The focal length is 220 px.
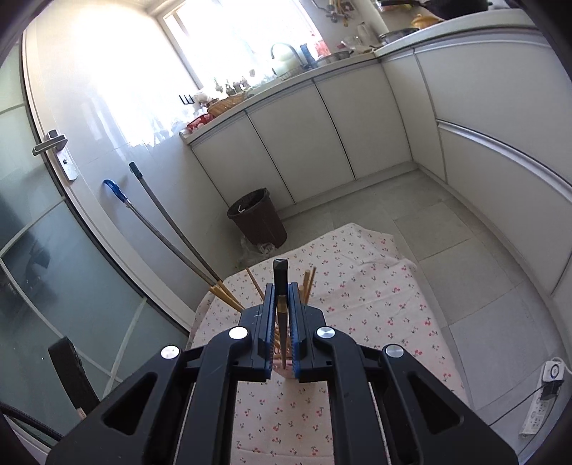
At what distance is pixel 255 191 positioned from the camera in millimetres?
1258

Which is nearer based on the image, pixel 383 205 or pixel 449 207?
pixel 449 207

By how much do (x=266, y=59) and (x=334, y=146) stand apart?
96.9 cm

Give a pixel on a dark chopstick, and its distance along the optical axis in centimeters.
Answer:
[280, 283], 11.5 centimeters

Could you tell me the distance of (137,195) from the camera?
2.339 ft

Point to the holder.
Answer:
(282, 372)

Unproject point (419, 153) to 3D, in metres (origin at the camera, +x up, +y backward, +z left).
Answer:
(0.456, -0.980, -0.758)

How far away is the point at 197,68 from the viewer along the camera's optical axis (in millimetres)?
1371

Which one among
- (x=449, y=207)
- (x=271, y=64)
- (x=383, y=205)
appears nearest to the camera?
(x=449, y=207)

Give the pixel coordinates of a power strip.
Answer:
[536,411]

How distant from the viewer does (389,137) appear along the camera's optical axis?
105.8cm

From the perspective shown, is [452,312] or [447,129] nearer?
[452,312]

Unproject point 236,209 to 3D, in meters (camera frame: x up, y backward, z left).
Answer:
(0.154, -1.220, 0.256)

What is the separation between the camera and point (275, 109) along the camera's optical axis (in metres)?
1.024

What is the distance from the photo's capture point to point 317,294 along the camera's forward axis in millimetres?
499

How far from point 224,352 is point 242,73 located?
1.886 meters

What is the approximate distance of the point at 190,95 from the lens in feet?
4.303

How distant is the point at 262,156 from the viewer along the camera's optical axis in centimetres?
118.4

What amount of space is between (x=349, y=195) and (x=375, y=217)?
317mm

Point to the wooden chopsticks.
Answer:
(309, 283)

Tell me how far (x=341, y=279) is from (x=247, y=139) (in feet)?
3.137
